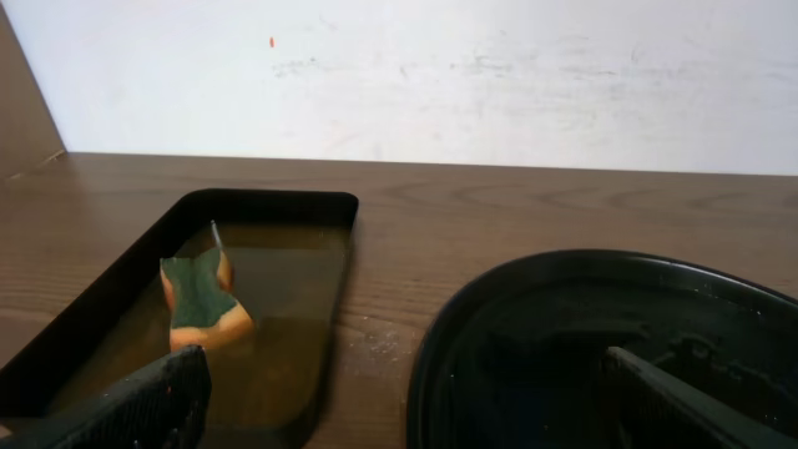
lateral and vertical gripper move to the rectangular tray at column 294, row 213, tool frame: 12 centimeters left, then 11 centimeters down
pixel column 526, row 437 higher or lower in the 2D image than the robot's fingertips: lower
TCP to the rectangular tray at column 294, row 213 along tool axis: 33 centimeters
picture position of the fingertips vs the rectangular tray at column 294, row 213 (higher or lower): lower
